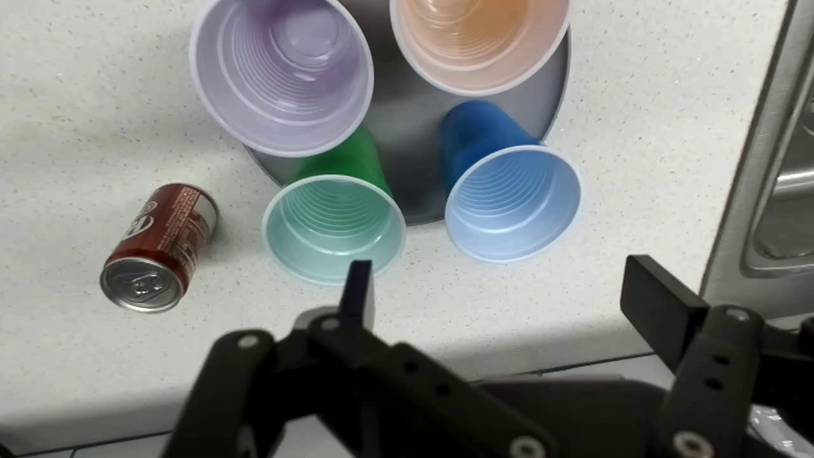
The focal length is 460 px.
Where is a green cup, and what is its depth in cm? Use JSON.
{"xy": [334, 224], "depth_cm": 36.5}
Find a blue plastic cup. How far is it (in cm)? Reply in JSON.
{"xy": [512, 183], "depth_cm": 36.2}
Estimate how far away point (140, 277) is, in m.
0.328
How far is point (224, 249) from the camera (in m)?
0.447
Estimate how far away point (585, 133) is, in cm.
41.1
